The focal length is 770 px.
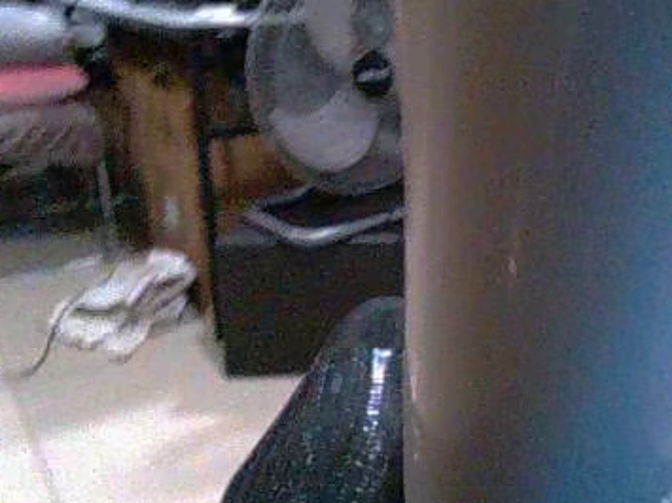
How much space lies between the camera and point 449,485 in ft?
0.175

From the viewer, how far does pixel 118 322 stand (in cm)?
162.3

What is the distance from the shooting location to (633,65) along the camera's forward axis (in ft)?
0.154

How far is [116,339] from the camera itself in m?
1.597

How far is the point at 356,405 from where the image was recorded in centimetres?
6.6

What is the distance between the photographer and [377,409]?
0.213 ft

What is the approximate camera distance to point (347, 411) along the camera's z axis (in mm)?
65

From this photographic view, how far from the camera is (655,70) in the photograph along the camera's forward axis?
0.047m
